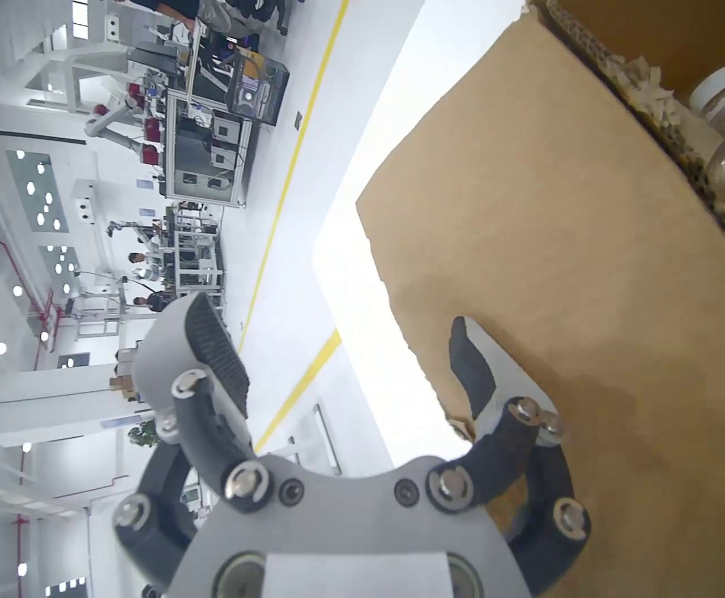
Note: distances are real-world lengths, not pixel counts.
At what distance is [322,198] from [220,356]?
6.139ft

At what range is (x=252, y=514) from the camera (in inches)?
2.14

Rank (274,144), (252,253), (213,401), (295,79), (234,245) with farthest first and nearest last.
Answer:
(234,245) → (252,253) → (274,144) → (295,79) → (213,401)

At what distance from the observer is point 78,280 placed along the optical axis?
4.371m

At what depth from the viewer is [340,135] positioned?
1.614 m

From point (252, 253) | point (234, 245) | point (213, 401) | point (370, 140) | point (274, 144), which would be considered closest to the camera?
point (213, 401)

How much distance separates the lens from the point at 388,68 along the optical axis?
124.4 cm

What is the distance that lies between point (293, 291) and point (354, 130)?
4.203 feet

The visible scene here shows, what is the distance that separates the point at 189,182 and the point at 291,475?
367.1 cm

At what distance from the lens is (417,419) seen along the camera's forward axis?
14.93 inches

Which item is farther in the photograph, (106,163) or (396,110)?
(106,163)

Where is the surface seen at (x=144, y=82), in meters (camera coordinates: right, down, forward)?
(-1.961, -2.061, 2.333)

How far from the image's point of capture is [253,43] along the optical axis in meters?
2.573

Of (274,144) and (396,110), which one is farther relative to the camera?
(274,144)

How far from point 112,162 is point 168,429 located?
5762mm

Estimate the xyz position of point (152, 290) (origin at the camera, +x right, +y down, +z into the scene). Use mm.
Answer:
(-3203, -179, 4200)

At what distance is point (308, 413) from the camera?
211.7cm

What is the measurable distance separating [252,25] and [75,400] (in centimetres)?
490.3

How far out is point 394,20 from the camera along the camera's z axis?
46.81 inches

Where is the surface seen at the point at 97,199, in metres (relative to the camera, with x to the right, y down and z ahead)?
(-4.173, -1.678, 4.139)

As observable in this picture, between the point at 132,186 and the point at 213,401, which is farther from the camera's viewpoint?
the point at 132,186

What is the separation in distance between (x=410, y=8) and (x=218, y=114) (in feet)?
7.258

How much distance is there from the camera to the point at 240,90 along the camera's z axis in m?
2.172
